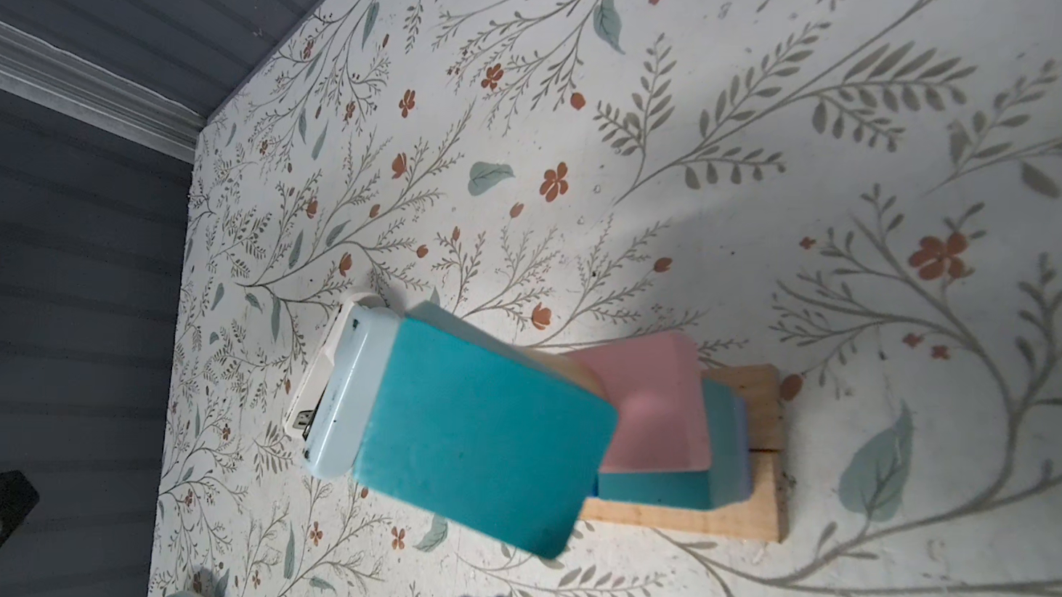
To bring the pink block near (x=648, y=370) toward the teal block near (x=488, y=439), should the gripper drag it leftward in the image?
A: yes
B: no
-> A: yes
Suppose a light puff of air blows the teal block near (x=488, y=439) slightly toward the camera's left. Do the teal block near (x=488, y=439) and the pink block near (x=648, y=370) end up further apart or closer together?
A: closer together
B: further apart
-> B: further apart
